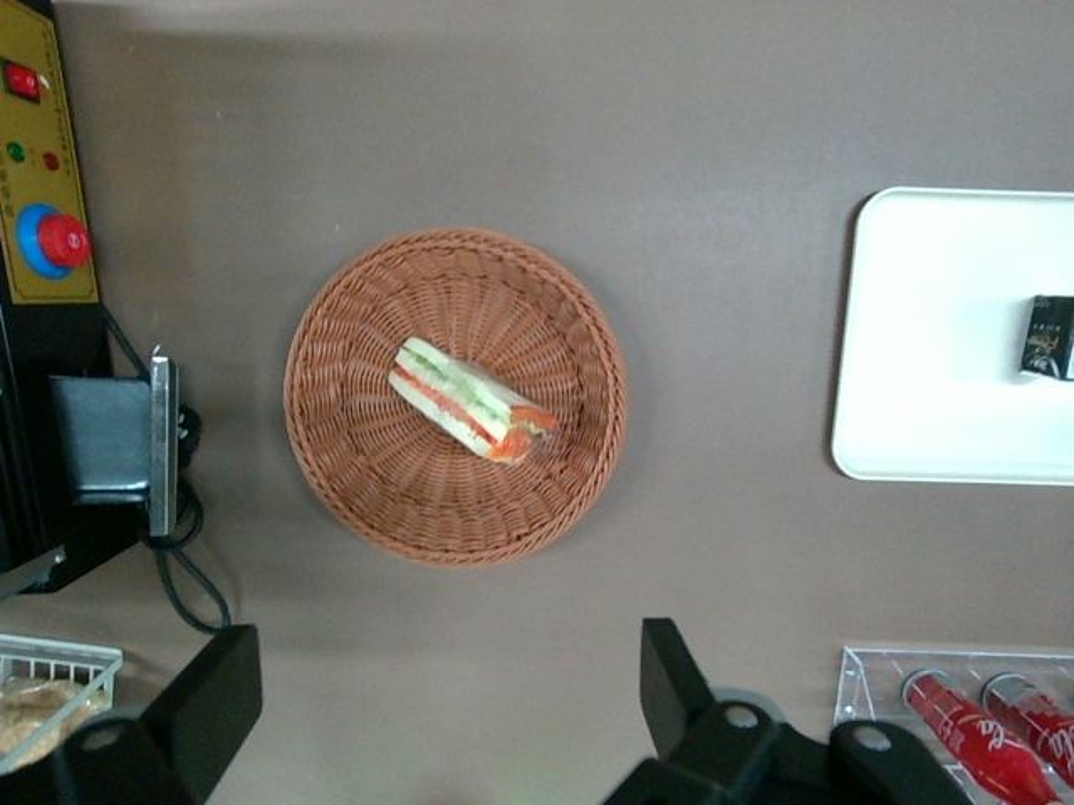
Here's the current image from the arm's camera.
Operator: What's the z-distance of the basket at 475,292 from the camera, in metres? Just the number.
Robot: 0.578
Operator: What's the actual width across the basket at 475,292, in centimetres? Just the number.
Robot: 29.1
